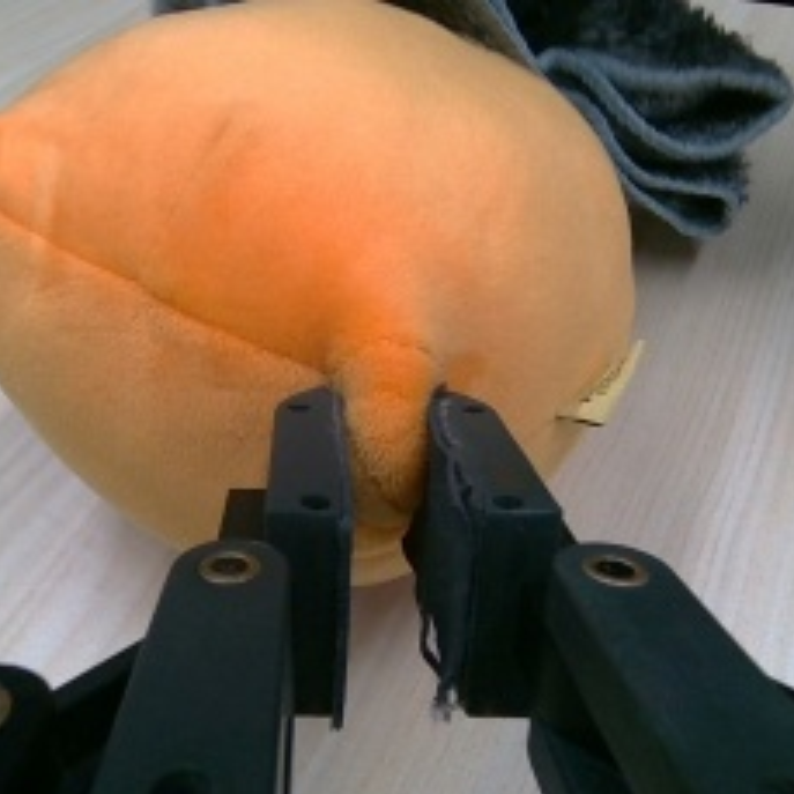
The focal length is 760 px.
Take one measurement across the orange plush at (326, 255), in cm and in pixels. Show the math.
True span ≈ 11.2 cm
Edges: (24, 411), (583, 124)
Span in the image = √((583 − 24)² + (411 − 124)²) = 628 px
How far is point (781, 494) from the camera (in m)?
0.179
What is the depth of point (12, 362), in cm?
12.6
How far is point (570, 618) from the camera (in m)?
0.067
